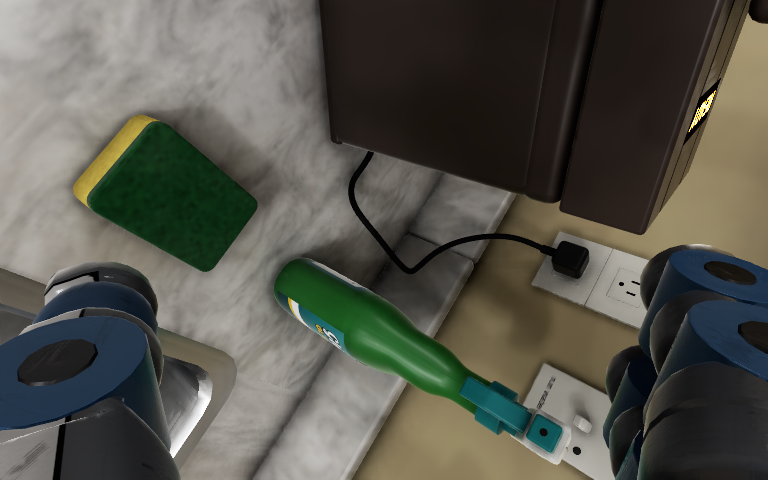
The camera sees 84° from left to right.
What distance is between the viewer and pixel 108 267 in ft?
0.336

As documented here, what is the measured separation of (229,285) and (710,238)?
456mm

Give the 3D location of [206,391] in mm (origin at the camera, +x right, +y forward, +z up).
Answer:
(-160, 386, -137)

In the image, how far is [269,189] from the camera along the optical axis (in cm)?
36.2

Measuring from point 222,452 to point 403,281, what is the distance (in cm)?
26.0

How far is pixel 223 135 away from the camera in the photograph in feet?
1.034

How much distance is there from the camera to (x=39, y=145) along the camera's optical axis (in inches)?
9.29

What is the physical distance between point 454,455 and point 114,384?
1.362 feet

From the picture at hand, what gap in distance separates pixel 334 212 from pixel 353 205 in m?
0.032

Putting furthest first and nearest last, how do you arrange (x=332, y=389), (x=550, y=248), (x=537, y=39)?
1. (x=332, y=389)
2. (x=550, y=248)
3. (x=537, y=39)

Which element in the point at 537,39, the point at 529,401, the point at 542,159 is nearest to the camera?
the point at 537,39

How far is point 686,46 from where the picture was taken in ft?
0.645

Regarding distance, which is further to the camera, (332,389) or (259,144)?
(332,389)

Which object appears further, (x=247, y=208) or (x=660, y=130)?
(x=247, y=208)

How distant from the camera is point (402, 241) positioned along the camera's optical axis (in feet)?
1.772

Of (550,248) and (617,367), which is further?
(550,248)

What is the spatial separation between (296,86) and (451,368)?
0.256 m

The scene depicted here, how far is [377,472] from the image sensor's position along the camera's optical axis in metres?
0.442

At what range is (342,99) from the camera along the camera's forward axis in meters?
0.360

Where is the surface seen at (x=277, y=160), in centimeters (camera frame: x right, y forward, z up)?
(-8.9, 35.9, 6.7)

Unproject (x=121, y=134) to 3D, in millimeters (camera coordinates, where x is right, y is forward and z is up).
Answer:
(-158, 258, 63)

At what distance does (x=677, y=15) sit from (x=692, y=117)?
0.208 ft

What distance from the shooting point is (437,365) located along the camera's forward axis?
0.329 m
